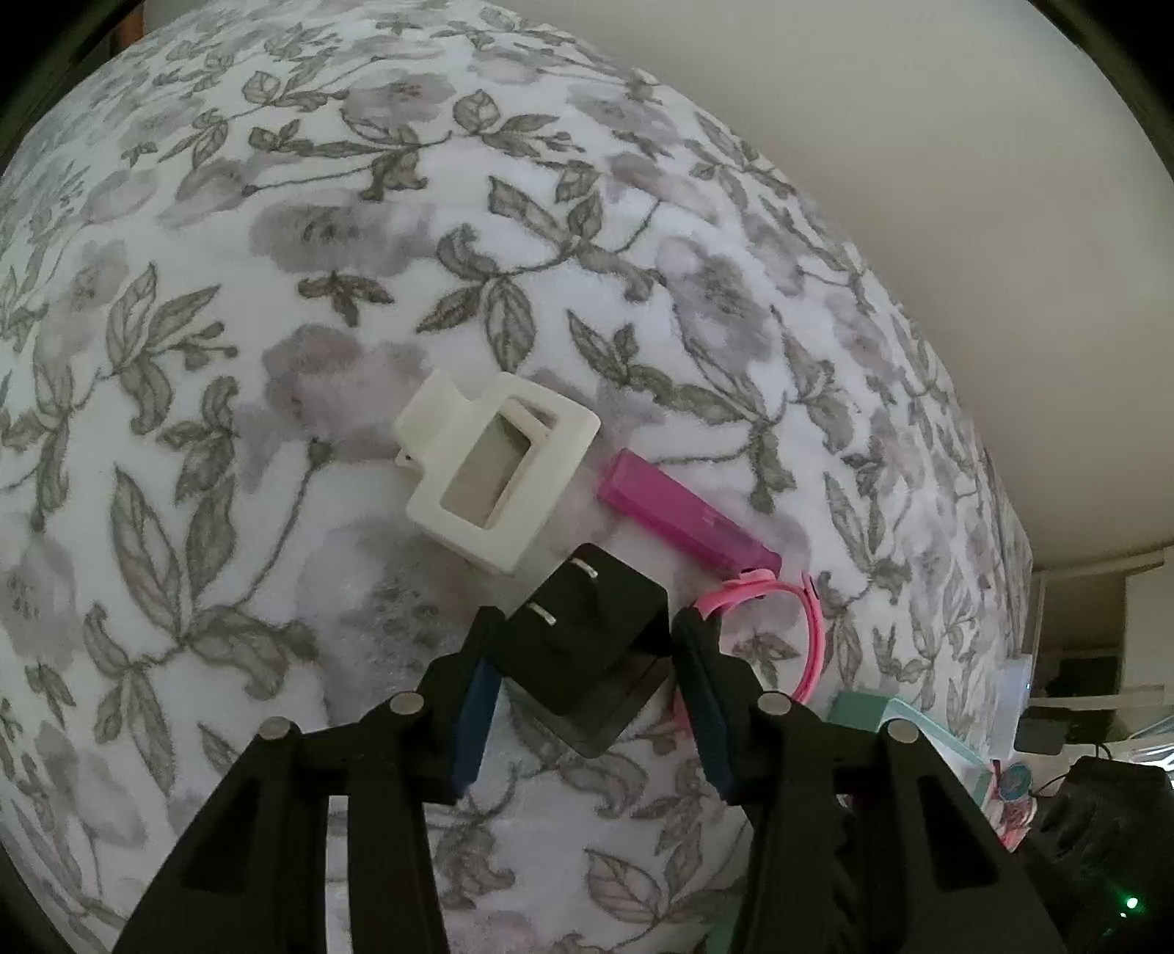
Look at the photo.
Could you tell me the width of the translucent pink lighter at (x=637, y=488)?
Roughly 0.020 meters.
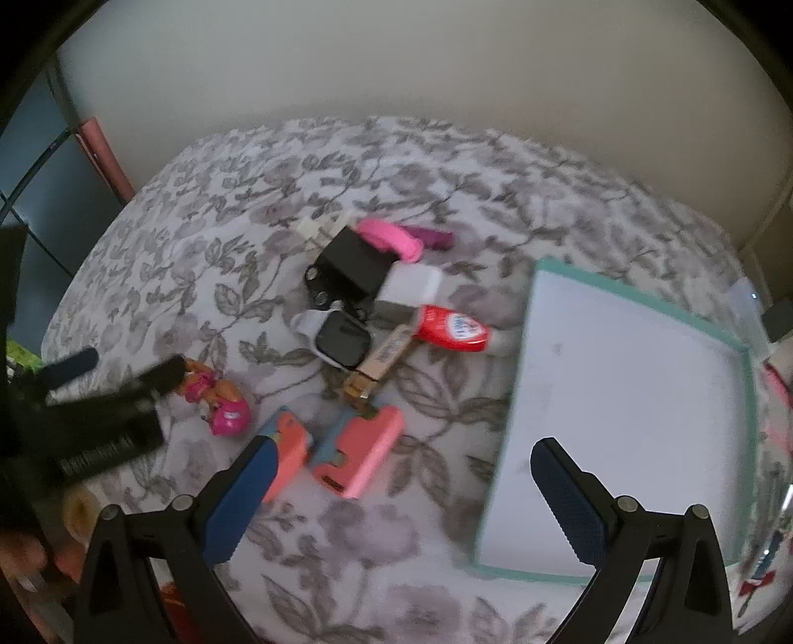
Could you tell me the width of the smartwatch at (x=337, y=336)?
Roughly 0.034 meters.
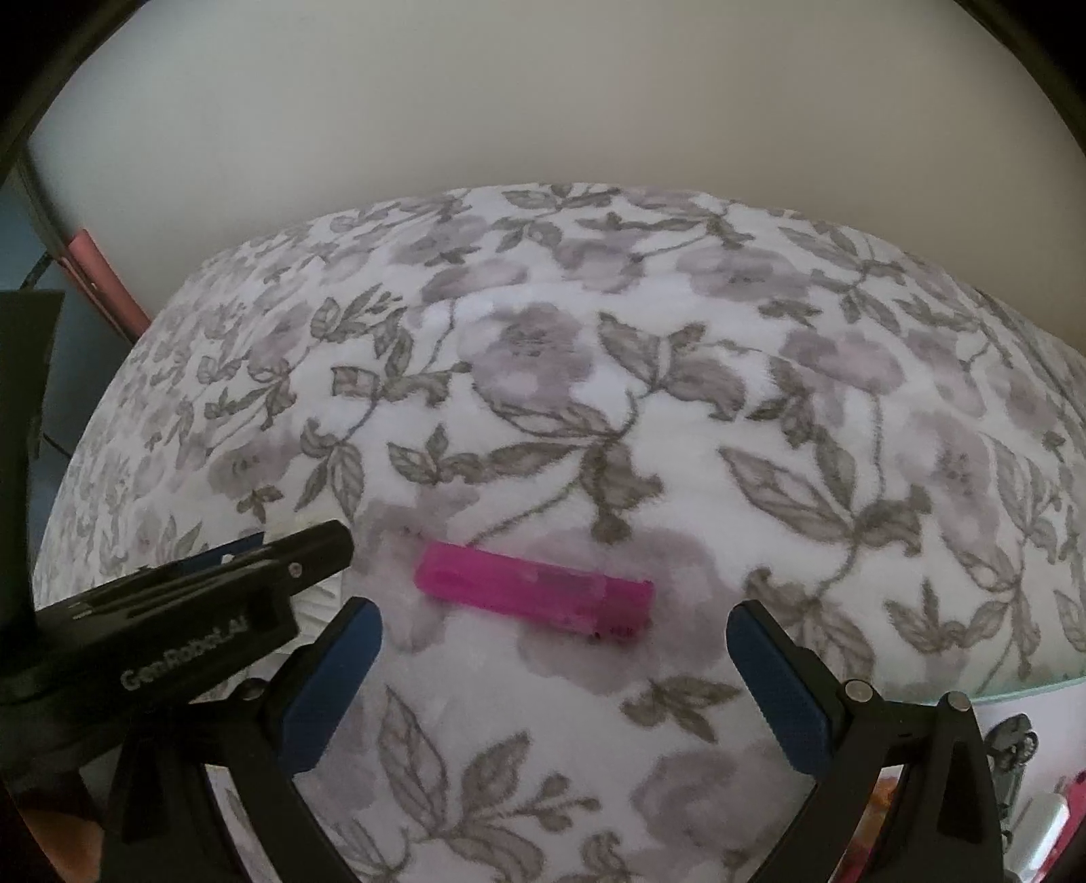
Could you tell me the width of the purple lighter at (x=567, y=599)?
Roughly 0.019 meters.
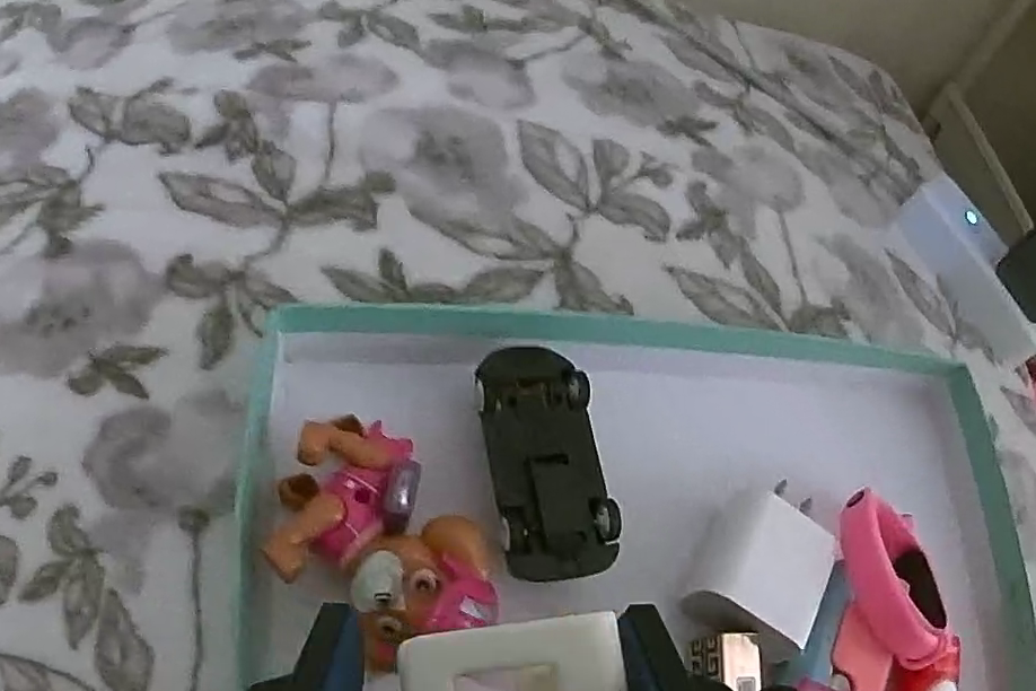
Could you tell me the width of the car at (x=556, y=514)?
Roughly 0.034 meters.
